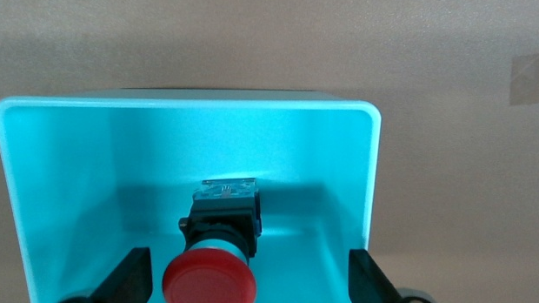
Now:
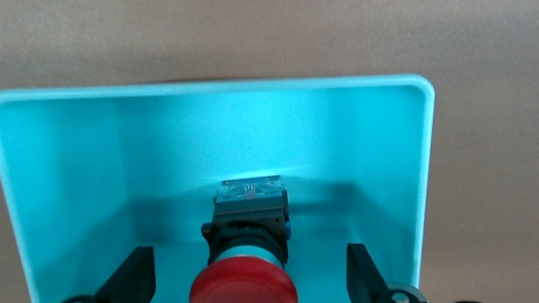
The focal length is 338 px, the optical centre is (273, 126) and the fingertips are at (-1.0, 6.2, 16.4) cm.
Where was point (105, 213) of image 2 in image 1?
[95, 201]
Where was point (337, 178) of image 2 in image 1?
[308, 181]
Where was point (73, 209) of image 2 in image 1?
[67, 197]
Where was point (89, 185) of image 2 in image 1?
[82, 176]
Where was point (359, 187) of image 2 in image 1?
[326, 191]
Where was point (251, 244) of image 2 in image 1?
[219, 238]
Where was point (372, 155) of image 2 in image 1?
[337, 164]
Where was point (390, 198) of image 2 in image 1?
[348, 203]
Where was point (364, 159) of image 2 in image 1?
[331, 167]
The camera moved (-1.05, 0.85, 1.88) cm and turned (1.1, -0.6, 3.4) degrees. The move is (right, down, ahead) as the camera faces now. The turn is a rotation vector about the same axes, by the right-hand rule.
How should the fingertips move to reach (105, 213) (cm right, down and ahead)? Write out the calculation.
Match in image 1: (95, 201)
Lens distortion: small
Without the rotation = (95, 201) rotated by (-1.1, 0.6, -3.4) degrees = (104, 218)
Parallax in y = 218 - 213 = 5 px, too small to triangulate
Estimated depth ≈ 17.1 cm
Right of the camera = (x - centre x) · depth / focal length = (105 - 273) · 17.1 / 338 = -8.5 cm
Down from the camera = (y - centre y) · depth / focal length = (213 - 126) · 17.1 / 338 = 4.4 cm
From the fingertips = (right, down, depth) - fingertips = (-8.5, 4.4, 17.1) - (-1.0, 6.2, 16.4) = (-7.5, -1.8, 0.7) cm
Would the fingertips close on that exact spot? no
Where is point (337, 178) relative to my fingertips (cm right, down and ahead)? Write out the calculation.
Match in image 1: (308, 181)
Lens distortion: small
Without the rotation = (308, 181) rotated by (-1.1, 0.6, -3.4) degrees = (315, 185)
Parallax in x = 315 - 337 = -22 px
Pixels from centre = 315 - 273 = 42 px
Depth = (focal length · move right - pixels from centre · move ahead) / parallax = (338 · (-1.05) - 42 · 1.88) / (-22) = (-354.9 - 78.96) / (-22) = -433.86 / (-22) = 19.7 cm
Right of the camera = (x - centre x) · depth / focal length = (337 - 273) · 19.7 / 338 = 3.7 cm
Down from the camera = (y - centre y) · depth / focal length = (178 - 126) · 19.7 / 338 = 3.0 cm
From the fingertips = (right, down, depth) - fingertips = (3.7, 3.0, 19.7) - (-1.0, 6.2, 16.4) = (4.7, -3.2, 3.3) cm
Would the fingertips close on that exact spot? no
